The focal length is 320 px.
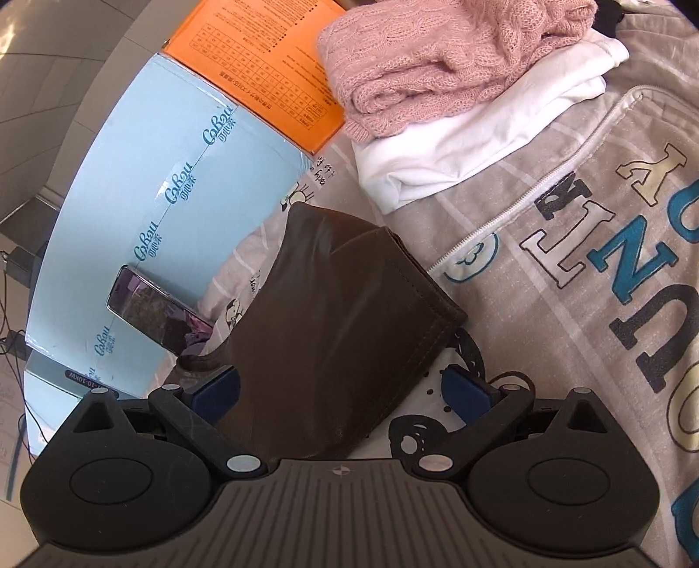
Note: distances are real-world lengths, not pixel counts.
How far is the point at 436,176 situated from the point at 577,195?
0.315ft

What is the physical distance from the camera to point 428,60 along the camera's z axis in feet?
0.585

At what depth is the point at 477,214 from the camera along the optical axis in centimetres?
17.8

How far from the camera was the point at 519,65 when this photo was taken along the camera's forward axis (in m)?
0.158

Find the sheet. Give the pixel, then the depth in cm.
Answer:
[546, 271], 13.1 cm

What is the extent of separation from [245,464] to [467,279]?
142 mm

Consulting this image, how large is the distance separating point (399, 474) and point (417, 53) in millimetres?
232

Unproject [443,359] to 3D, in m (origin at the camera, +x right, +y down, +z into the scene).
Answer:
(0.052, 0.034, 0.154)

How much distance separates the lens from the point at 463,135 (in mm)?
195

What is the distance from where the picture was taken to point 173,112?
32.6cm

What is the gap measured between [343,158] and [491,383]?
329 millimetres

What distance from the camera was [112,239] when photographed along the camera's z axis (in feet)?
1.173

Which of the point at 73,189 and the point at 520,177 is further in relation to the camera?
the point at 73,189

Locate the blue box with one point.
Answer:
(175, 175)

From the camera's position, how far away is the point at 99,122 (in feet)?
8.954

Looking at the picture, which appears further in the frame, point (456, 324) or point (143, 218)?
point (143, 218)

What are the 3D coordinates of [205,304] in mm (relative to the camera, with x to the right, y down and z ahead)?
(-182, 18, 423)

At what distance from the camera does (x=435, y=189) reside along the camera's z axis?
0.208 metres
